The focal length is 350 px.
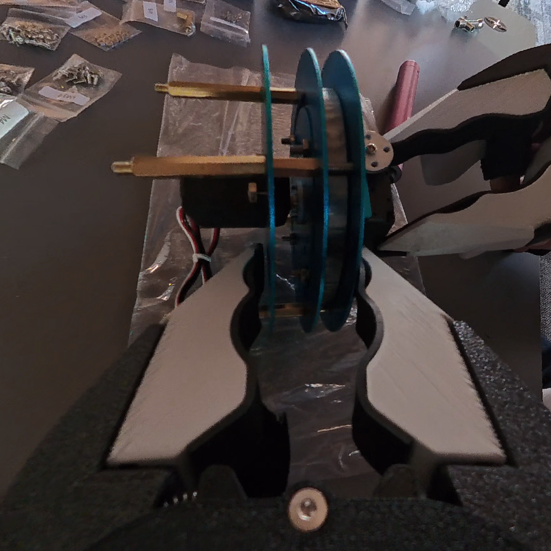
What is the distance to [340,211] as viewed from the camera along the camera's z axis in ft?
0.401

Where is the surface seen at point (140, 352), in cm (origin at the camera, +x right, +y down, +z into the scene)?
(-3.1, 1.8, 8.7)

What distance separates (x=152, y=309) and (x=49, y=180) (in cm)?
10.4

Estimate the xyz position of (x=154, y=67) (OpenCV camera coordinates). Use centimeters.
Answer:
(-9.2, -16.2, 29.1)

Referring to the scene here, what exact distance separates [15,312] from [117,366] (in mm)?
133

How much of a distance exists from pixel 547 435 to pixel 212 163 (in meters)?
0.117

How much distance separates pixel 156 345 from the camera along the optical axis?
0.089 meters

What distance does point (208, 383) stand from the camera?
0.253 ft

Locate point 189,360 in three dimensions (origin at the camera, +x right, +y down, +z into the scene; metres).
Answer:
(-0.019, 0.020, 0.084)

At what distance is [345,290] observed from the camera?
12.6cm

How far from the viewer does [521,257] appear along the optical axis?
256 millimetres

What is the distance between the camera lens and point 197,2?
0.345 meters

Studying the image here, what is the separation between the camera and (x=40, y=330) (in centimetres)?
18.1

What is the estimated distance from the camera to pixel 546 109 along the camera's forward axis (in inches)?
5.84

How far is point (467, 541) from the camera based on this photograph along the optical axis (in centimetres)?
4.5
